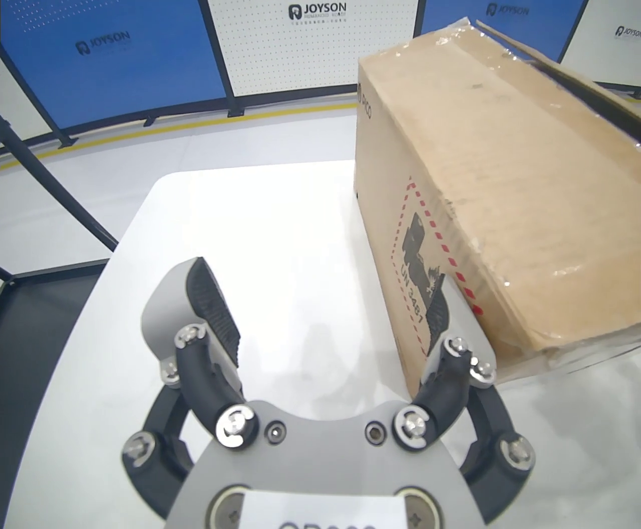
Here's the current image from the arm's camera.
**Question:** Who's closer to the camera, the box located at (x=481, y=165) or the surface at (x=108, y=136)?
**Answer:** the box located at (x=481, y=165)

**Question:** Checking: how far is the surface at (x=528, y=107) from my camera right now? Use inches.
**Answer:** 5.4 inches

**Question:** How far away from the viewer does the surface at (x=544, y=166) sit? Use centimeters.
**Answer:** 11.1 centimeters

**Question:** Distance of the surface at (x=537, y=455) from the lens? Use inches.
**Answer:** 6.9 inches

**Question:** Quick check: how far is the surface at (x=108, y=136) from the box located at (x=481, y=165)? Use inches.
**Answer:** 103.9 inches

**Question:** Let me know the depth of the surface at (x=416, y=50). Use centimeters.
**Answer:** 20.0 centimeters

